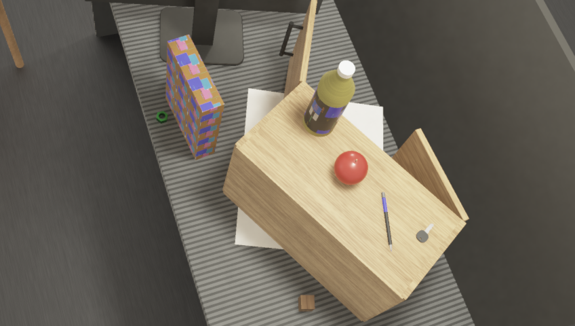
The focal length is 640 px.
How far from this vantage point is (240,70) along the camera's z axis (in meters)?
1.699

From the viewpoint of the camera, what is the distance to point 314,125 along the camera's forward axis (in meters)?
1.317

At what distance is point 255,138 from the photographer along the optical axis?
1.326 m

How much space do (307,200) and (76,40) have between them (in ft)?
4.832

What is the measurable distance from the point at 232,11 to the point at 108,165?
79.3cm

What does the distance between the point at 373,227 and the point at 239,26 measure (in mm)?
731

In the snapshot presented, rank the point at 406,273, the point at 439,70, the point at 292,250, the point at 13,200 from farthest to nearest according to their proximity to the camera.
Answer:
the point at 13,200, the point at 439,70, the point at 292,250, the point at 406,273

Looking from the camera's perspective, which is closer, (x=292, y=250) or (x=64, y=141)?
(x=292, y=250)

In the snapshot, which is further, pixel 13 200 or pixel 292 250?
pixel 13 200

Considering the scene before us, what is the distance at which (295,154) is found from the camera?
52.31 inches

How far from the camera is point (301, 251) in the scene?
1.462m

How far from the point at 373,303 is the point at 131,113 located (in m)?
1.300

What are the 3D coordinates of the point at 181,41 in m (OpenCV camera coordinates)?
(-0.230, -0.263, 1.397)

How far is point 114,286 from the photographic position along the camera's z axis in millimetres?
2082

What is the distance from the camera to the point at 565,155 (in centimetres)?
145.3

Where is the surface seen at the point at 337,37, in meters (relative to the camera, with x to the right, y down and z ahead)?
(0.139, -0.349, 1.798)

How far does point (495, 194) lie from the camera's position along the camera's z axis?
68.68 inches
